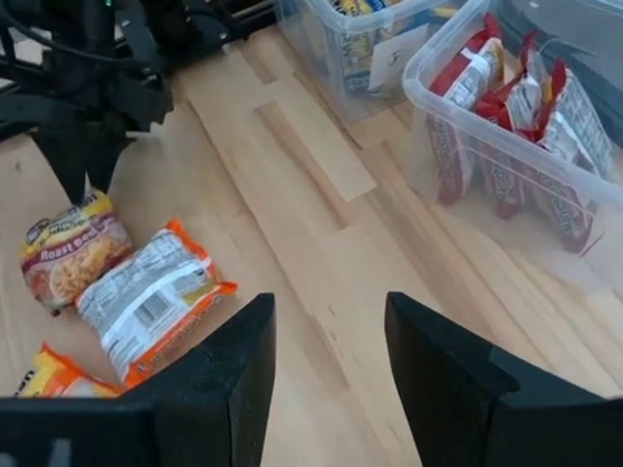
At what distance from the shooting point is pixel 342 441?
0.354 meters

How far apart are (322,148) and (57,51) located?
28.0 cm

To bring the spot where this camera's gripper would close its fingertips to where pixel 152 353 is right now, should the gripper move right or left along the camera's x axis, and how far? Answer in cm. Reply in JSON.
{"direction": "left", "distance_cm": 14.6}

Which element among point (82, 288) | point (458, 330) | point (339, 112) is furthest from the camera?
point (339, 112)

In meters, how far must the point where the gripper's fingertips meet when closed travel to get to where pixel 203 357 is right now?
0.047

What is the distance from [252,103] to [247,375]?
0.511m

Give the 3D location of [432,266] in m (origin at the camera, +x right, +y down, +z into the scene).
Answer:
(0.120, 0.033, 0.423)

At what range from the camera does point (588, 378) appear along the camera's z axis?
36.9cm

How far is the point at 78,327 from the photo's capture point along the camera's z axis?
41.0 centimetres

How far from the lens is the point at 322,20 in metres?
0.390

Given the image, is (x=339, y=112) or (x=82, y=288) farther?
(x=339, y=112)

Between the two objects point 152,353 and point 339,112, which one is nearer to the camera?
point 152,353

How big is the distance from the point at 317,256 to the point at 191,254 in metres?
0.126

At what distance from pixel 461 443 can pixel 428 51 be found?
0.341m

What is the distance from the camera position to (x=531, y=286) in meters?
0.409

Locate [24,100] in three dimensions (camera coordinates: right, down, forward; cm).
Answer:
(-23.2, -10.8, 33.0)

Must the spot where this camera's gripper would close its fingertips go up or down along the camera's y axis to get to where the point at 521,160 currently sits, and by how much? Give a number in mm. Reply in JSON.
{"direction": "up", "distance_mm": 72}

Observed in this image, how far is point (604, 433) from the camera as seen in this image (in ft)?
0.139

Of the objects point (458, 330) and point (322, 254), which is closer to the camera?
point (458, 330)

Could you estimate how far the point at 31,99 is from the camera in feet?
1.086

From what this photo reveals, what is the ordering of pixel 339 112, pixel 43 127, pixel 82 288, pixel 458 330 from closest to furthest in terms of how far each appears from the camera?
pixel 458 330 → pixel 43 127 → pixel 82 288 → pixel 339 112

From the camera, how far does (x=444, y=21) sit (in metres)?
0.411

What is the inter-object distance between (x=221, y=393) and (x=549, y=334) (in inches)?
16.05

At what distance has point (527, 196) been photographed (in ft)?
1.152

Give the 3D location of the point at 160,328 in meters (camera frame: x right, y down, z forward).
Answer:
(-0.133, 0.084, 0.364)

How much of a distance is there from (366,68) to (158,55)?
0.300 metres

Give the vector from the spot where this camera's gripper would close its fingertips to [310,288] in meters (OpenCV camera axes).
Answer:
(-0.008, 0.035, 0.309)
